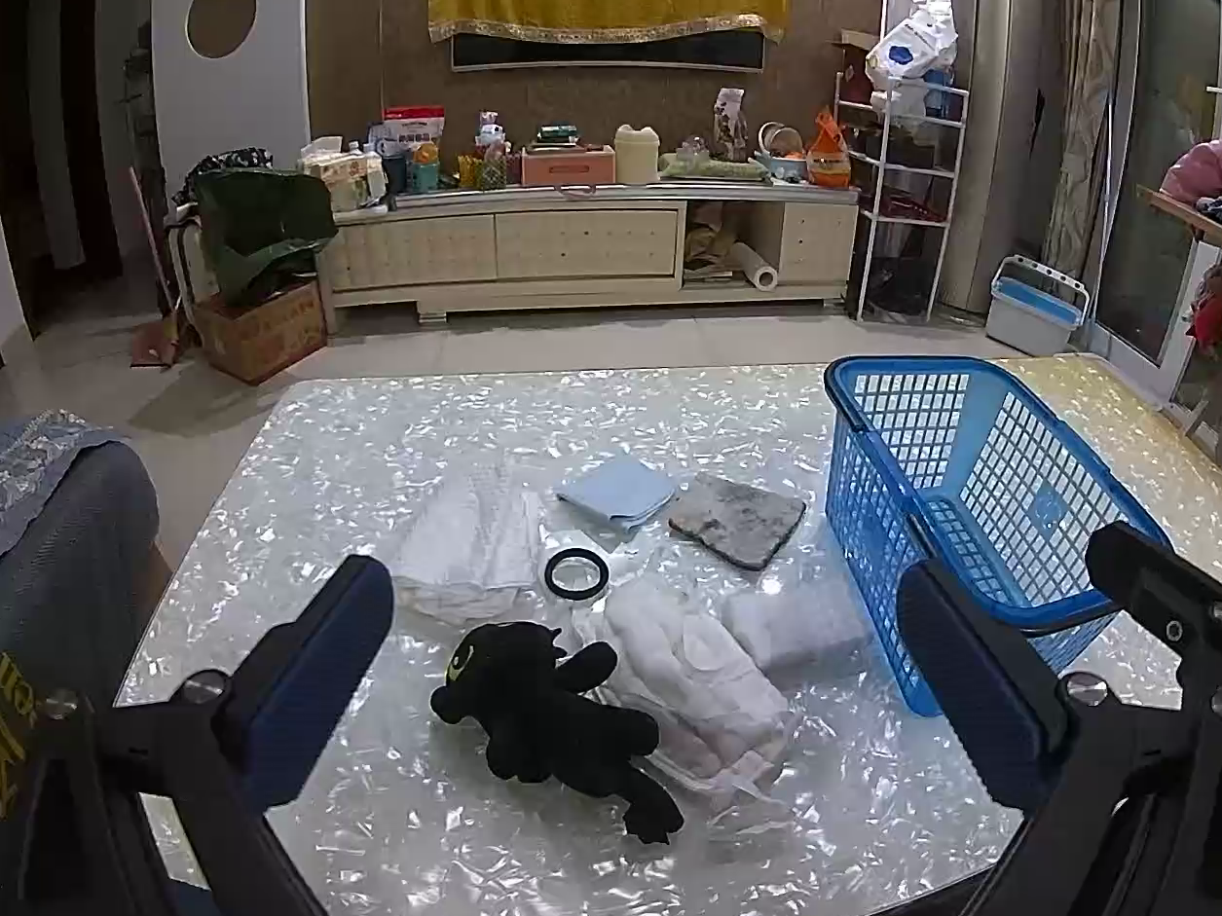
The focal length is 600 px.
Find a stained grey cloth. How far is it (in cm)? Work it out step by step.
Position in the image: (741, 520)
Edge pixels: (675, 501), (787, 539)
Apparent span = √((787 − 675)² + (539 − 501)²) = 118 px
True span ≈ 9.4 cm
Depth = focal length × true span / apparent span = 600 × 9.4 / 118 = 47.8 cm
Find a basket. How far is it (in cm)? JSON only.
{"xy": [952, 462], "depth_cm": 46.2}
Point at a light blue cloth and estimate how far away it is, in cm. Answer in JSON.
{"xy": [622, 494], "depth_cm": 49.0}
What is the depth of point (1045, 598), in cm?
34.1
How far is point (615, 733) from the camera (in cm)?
26.9
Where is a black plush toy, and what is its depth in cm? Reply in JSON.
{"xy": [503, 677], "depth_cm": 28.3}
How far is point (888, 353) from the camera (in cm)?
169.1
